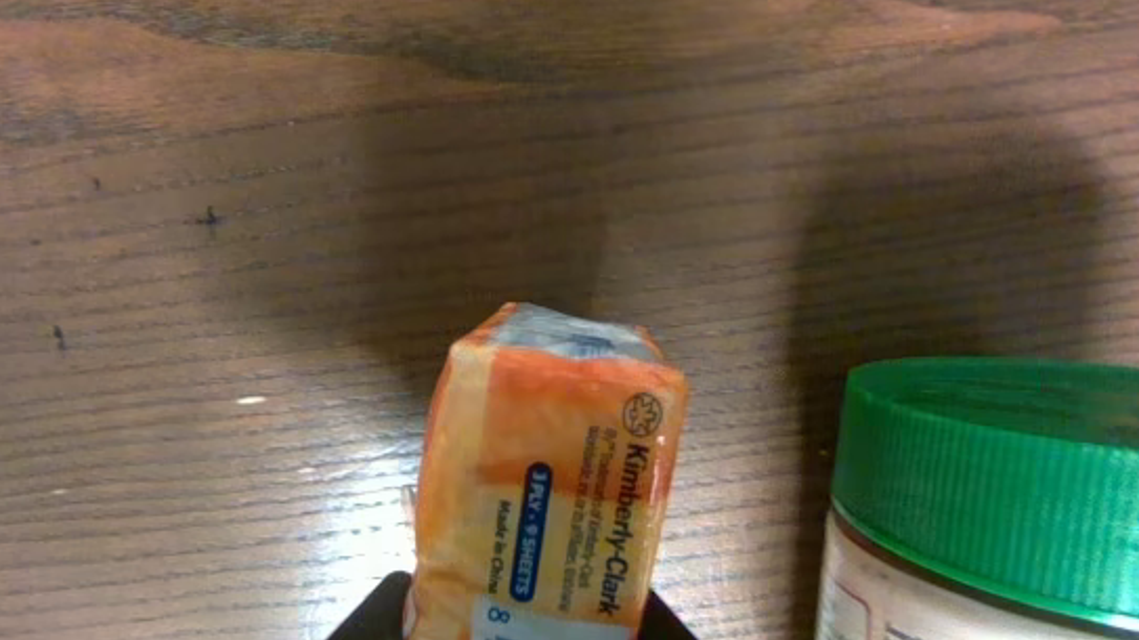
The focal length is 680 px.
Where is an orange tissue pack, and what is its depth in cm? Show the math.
Pixel: (556, 412)
Opposite edges: (417, 515), (654, 560)
Size in the image = √((654 − 417)² + (560 − 515)²) = 241 px
Actual size ≈ 2.6 cm
Distance = focal length × actual size / size in the image = 680 × 2.6 / 241 = 7.3 cm
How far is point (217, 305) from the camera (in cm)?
13.0
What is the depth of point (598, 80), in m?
0.124
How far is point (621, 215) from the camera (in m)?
0.129
